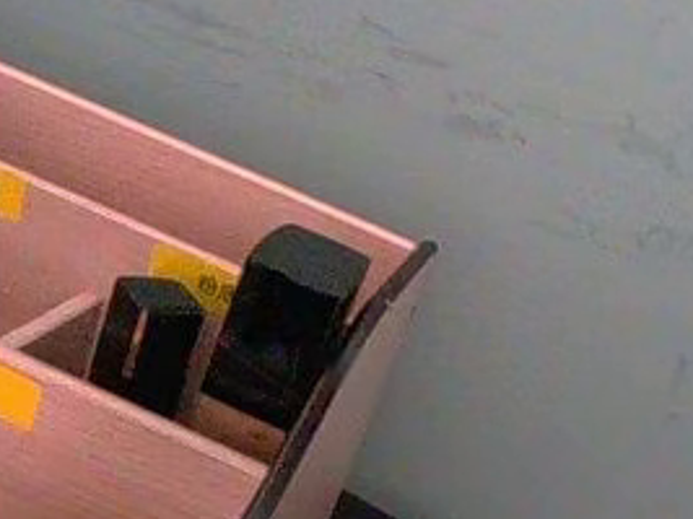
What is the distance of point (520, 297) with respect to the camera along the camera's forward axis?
408 millimetres

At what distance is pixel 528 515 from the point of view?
0.430 m

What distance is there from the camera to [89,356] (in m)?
0.314

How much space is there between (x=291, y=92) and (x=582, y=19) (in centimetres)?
11.6

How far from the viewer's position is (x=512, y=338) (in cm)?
41.3

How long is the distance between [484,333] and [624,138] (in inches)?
3.74

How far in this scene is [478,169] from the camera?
1.314ft

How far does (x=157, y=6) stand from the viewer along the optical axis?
42.8 cm

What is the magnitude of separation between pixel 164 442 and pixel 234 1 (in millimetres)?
223

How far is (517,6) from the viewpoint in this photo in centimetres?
38.1

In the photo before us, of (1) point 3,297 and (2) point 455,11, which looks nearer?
(1) point 3,297

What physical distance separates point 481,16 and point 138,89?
0.480 ft

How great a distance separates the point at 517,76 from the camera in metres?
0.387

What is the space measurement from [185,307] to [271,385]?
3.3 centimetres

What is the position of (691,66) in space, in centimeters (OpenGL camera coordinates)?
(12.2, 6.8, -36.6)

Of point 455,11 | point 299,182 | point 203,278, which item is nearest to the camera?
point 203,278

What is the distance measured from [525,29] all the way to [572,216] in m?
0.071

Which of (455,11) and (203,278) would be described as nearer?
(203,278)

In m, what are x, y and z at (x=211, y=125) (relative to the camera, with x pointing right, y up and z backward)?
(-0.055, 0.054, -0.433)

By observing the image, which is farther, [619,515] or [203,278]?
[619,515]

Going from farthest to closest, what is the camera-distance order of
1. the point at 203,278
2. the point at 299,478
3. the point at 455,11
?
the point at 455,11, the point at 203,278, the point at 299,478

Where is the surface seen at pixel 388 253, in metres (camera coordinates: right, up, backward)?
(0.014, 0.002, -0.336)

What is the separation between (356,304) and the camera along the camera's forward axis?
1.107 feet
